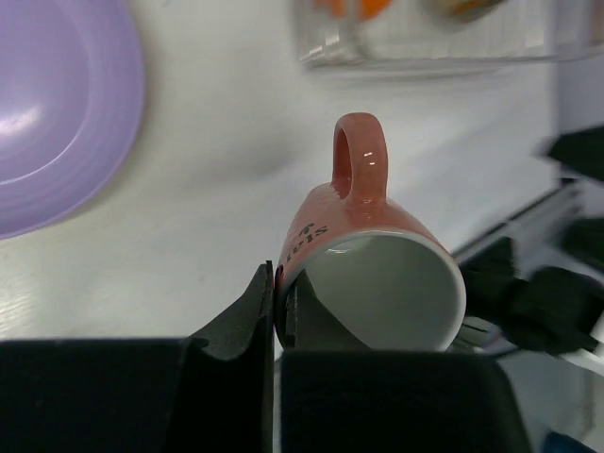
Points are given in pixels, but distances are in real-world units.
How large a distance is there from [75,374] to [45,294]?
0.919 ft

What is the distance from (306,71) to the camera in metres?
0.328

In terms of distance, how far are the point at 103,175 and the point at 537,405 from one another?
2.521 ft

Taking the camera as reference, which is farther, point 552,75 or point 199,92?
point 552,75

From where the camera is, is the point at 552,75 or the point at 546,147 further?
the point at 552,75

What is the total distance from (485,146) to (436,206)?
0.110 m

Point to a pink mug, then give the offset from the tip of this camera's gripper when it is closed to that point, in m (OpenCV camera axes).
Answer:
[377,256], offset (0.042, -0.005, 0.021)

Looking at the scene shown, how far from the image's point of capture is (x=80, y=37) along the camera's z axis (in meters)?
0.232

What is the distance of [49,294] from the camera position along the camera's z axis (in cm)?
25.9

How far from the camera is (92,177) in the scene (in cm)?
23.6

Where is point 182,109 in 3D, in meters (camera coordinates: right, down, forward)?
(-0.091, -0.092, 0.283)

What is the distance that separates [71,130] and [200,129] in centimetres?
9.0

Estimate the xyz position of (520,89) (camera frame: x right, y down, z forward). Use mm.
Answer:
(291, -185, 484)

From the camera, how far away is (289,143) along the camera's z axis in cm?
33.2

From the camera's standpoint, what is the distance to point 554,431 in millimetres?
700

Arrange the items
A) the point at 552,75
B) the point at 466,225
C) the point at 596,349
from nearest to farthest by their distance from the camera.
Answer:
the point at 596,349, the point at 466,225, the point at 552,75

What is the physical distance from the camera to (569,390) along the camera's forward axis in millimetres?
702

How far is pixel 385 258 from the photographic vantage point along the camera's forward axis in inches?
6.56
